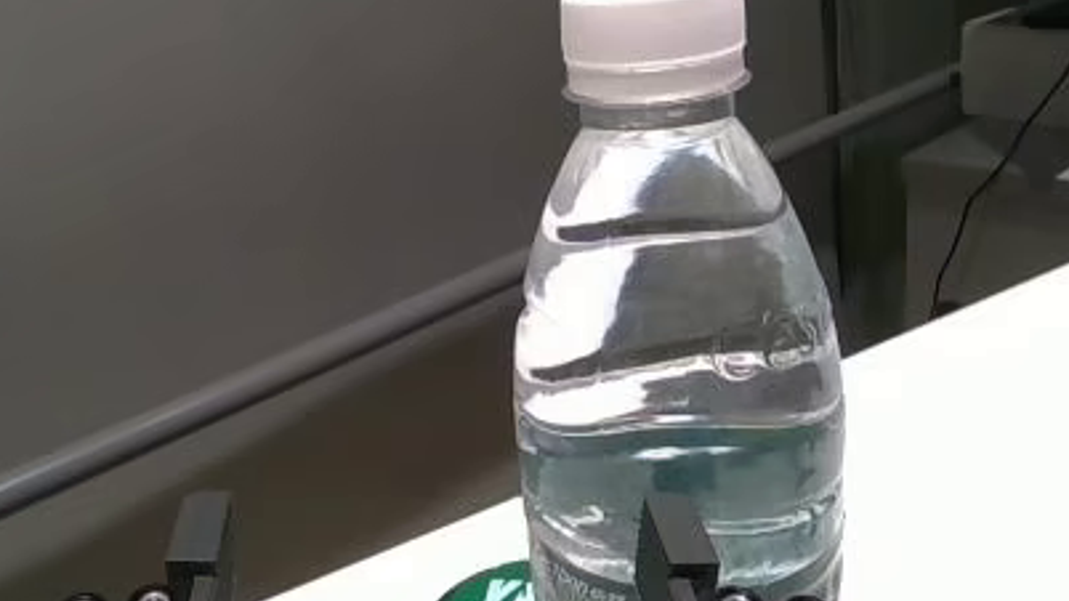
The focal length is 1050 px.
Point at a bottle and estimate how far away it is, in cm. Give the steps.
Location: (676, 355)
Edge pixels: (517, 359), (838, 359)
Size in the image = 838 − 517 = 321 px
True size ≈ 6.0 cm
Distance from the camera = focal length × true size ÷ size in the image = 1050 × 6.0 ÷ 321 = 19.6 cm
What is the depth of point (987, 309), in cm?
54.2
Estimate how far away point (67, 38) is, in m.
0.753
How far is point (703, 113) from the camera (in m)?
0.184
